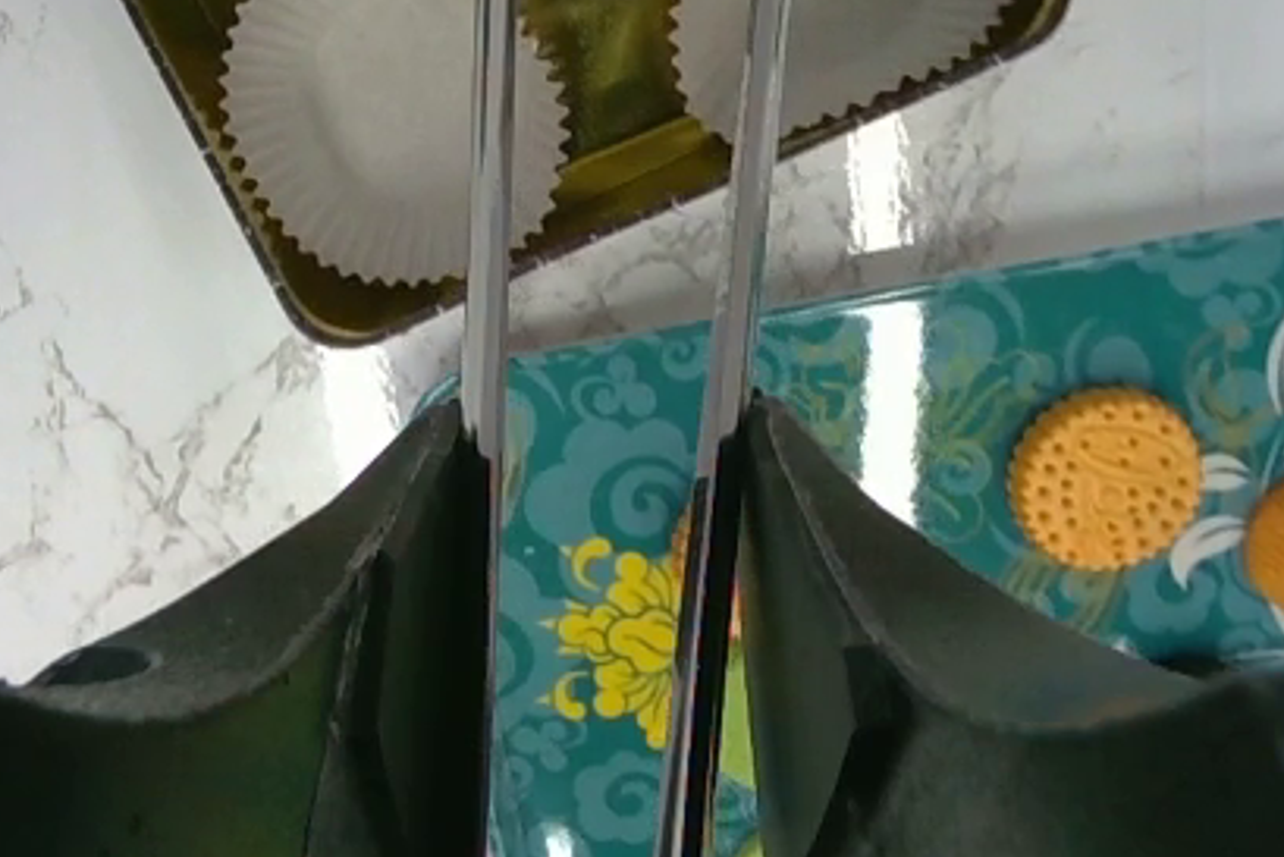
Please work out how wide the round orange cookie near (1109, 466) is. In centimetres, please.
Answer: 4.7 centimetres wide.
